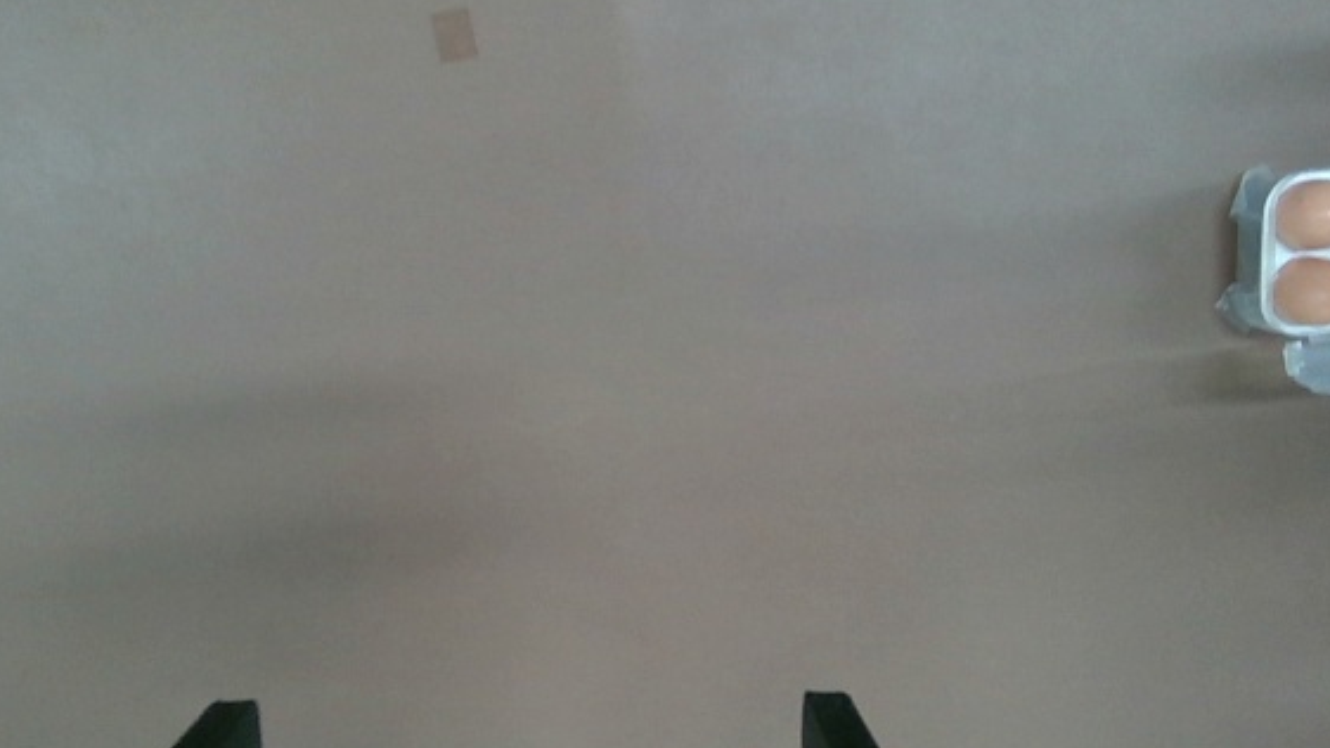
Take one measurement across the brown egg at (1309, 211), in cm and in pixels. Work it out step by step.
Real size ≈ 3.9 cm
Edge pixels: (1309, 181), (1309, 247)
Size in pixels = 247 - 181 = 66 px
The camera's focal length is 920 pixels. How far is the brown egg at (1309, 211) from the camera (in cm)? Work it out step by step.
Distance from the camera = focal length × real size / size in pixels = 920 × 3.9 / 66 = 54.4 cm
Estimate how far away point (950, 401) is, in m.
0.597
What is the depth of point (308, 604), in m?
0.622
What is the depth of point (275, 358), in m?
0.591
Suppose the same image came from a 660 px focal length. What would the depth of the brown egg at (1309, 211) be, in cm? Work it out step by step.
Distance from the camera = focal length × real size / size in pixels = 660 × 3.9 / 66 = 39.0 cm
